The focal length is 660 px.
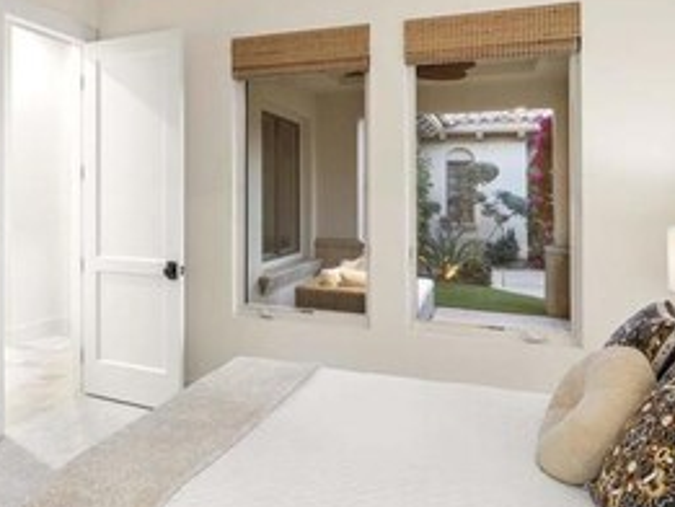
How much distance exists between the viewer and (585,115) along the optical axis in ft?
11.8

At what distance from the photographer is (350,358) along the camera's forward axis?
3.95 metres

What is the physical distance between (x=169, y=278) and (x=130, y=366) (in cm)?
66

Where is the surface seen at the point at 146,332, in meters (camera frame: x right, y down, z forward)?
(-1.23, 0.49, 4.01)

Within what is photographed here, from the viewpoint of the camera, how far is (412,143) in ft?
12.6

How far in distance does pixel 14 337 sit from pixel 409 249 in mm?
3984

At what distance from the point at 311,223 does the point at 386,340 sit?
0.98 meters

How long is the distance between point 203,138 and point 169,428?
2530 mm

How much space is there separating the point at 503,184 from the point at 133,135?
2262 millimetres

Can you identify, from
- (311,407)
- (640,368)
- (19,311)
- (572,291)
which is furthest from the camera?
(19,311)

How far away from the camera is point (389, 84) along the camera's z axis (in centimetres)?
383

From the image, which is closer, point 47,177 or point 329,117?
point 329,117

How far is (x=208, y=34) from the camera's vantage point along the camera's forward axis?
4.02 metres

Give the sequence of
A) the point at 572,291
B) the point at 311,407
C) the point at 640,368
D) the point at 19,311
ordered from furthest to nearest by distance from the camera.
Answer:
the point at 19,311 → the point at 572,291 → the point at 311,407 → the point at 640,368

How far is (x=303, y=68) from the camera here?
391cm

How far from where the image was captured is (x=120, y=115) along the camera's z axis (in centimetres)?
400

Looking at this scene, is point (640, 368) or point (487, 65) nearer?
point (640, 368)

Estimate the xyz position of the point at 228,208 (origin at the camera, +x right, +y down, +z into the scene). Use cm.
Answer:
(-71, -29, 407)

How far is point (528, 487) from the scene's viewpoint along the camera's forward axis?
5.63 ft

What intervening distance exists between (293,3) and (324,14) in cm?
21

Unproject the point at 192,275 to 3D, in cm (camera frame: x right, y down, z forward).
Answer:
(-96, 14, 414)

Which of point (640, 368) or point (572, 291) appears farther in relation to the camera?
point (572, 291)

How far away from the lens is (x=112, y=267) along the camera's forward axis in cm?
407
